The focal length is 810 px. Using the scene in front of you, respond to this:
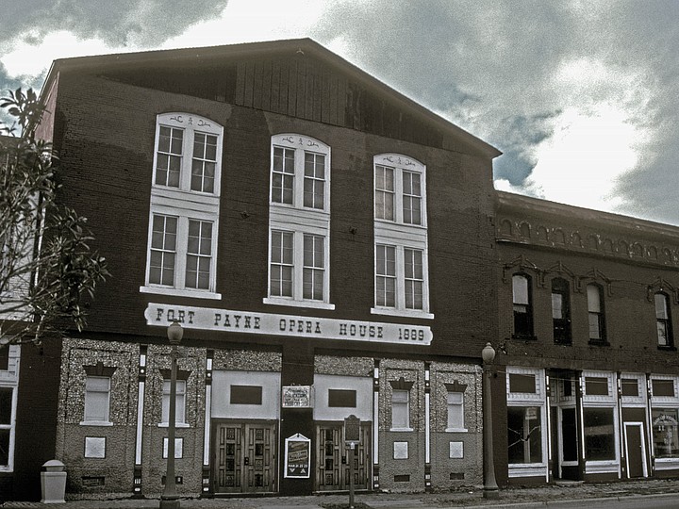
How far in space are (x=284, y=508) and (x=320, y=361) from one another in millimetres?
5399

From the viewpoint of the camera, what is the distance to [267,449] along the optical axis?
24.0m

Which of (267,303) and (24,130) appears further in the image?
(267,303)

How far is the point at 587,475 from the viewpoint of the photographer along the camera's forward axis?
29648mm

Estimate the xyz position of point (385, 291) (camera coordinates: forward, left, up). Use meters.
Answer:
(27.00, -1.52, -1.24)

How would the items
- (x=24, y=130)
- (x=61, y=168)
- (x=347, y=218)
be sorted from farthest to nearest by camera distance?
(x=347, y=218), (x=61, y=168), (x=24, y=130)

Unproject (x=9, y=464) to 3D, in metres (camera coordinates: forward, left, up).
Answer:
(20.59, 8.39, -5.34)

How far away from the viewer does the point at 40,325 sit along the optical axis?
18375 millimetres

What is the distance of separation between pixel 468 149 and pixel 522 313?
6.36 meters

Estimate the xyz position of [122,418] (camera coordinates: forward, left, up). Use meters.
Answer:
(22.09, 5.93, -4.46)

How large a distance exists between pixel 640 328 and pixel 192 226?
18959 mm

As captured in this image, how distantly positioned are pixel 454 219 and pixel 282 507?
1220cm

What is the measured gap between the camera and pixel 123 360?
884 inches

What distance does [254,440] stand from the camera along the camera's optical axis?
23.9 metres

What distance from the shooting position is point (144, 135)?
23807mm

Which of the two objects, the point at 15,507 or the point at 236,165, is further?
the point at 236,165

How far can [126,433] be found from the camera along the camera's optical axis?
869 inches

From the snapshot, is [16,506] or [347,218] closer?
[16,506]

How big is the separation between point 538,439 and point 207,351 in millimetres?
12788

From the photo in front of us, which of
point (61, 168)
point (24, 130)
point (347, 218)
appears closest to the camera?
point (24, 130)

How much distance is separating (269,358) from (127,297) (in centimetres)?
467

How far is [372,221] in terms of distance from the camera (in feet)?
88.9

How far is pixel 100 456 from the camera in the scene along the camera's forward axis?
21613 mm
